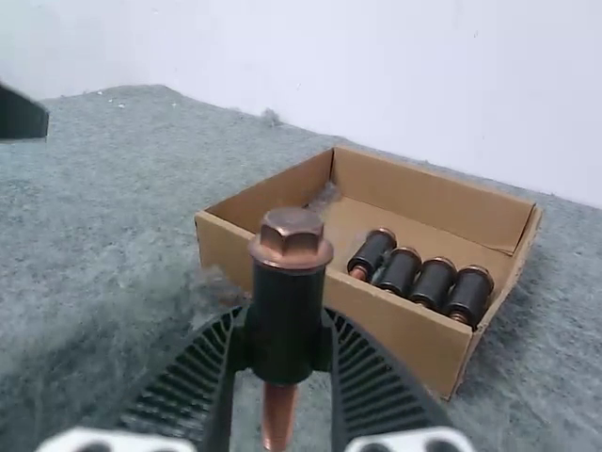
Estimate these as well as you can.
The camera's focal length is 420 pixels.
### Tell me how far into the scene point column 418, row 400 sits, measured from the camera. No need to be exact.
0.08 m

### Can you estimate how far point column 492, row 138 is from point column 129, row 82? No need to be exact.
0.56 m

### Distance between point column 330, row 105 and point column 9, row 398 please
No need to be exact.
0.41 m

